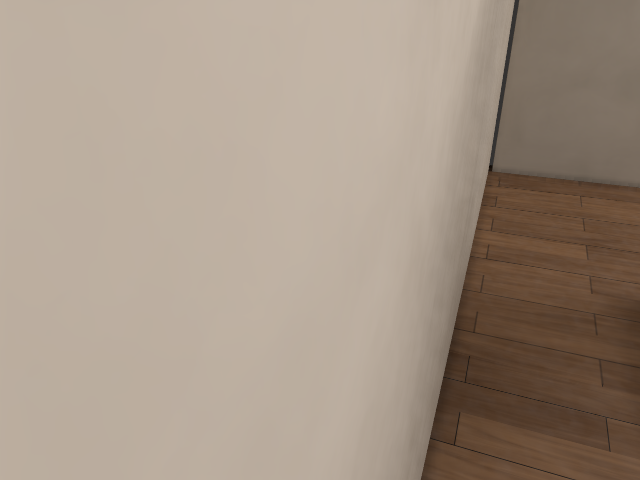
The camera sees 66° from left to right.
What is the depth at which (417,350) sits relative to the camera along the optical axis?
0.691 metres

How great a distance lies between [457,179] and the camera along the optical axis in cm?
86.8

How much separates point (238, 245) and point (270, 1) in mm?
71

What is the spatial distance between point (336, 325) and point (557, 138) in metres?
2.749

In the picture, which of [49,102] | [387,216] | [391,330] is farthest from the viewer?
[391,330]

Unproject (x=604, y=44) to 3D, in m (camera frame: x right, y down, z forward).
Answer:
(1.353, -0.930, 2.334)

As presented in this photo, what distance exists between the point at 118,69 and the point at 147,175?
0.86 inches

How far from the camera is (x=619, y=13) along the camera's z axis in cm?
225.0

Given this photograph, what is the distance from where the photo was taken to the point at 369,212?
29.4cm

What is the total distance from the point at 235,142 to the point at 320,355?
0.141 meters

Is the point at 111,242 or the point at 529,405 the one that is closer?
the point at 111,242

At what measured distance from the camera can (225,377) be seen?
0.499 feet

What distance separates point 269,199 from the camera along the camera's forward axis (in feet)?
0.529

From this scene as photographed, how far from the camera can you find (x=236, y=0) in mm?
125

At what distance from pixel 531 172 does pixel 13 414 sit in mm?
2999

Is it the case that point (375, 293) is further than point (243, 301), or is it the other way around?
point (375, 293)

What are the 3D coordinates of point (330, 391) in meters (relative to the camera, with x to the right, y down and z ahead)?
(0.006, 0.085, 0.275)

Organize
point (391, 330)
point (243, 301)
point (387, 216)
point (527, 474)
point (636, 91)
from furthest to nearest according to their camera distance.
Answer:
point (636, 91), point (527, 474), point (391, 330), point (387, 216), point (243, 301)

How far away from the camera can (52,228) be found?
0.273 feet

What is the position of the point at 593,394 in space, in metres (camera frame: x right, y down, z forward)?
(0.852, 0.481, 1.528)

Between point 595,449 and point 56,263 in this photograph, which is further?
point 595,449

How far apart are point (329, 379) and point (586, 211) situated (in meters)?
2.550

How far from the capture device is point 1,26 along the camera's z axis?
0.229 ft
